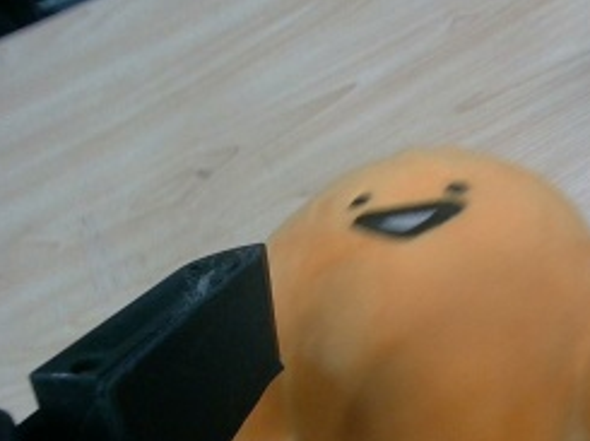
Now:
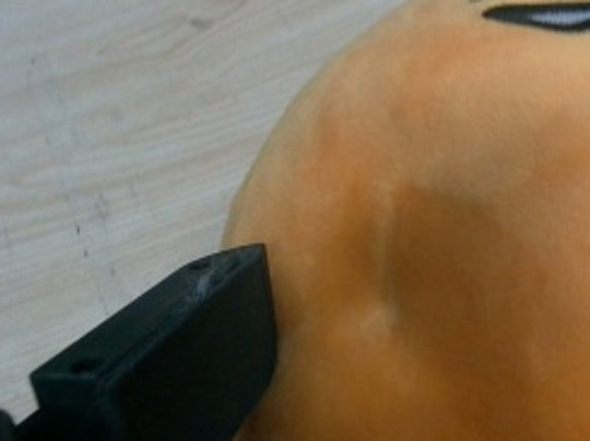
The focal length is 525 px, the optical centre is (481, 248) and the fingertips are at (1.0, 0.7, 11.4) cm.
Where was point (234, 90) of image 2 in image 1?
[230, 228]
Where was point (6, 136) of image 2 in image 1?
[65, 285]
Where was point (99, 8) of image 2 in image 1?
[129, 170]
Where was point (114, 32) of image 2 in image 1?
[140, 189]
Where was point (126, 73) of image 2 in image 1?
[149, 223]
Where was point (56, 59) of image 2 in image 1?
[100, 216]
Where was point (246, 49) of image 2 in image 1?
[238, 191]
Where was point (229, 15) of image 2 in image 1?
[225, 164]
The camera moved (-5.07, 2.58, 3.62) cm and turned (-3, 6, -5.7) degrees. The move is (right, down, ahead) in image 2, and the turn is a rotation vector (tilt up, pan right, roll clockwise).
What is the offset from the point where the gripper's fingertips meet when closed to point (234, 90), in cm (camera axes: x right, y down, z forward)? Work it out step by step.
In image 1: (230, 228)
Lens distortion: small
Corrected for the turn = (230, 228) rotated by (3, -6, 5.7) degrees = (162, 169)
Disparity in y = 169 - 90 = 79 px
Pixels from centre = 169 - 248 = -79 px
Depth = (focal length * move down - pixels from centre * move ahead) / disparity = (525 * 2.58 - (-79) * 3.62) / 79 = (1354.5 - (-285.98)) / 79 = 1640.48 / 79 = 20.8 cm
Right of the camera = (x - centre x) * depth / focal length = (234 - 481) * 20.8 / 525 = -9.8 cm
Down from the camera = (y - centre y) * depth / focal length = (90 - 248) * 20.8 / 525 = -6.3 cm
Offset = (right, down, depth) - fingertips = (-9.8, -6.3, 20.8) - (1.0, 0.7, 11.4) = (-10.8, -7.0, 9.4) cm
Would the fingertips close on that exact spot? no
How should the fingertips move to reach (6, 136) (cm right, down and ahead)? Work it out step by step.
In image 1: (65, 285)
Lens distortion: small
Corrected for the turn = (65, 285) rotated by (3, -6, 5.7) degrees = (-33, 211)
Disparity in y = 211 - 136 = 75 px
Pixels from centre = 211 - 248 = -37 px
Depth = (focal length * move down - pixels from centre * move ahead) / disparity = (525 * 2.58 - (-37) * 3.62) / 75 = (1354.5 - (-133.94)) / 75 = 1488.44 / 75 = 19.8 cm
Right of the camera ≈ -18.2 cm
Down from the camera ≈ -4.3 cm
Offset = (right, down, depth) - fingertips = (-18.2, -4.3, 19.8) - (1.0, 0.7, 11.4) = (-19.2, -5.0, 8.4) cm
Would the fingertips close on that exact spot? no
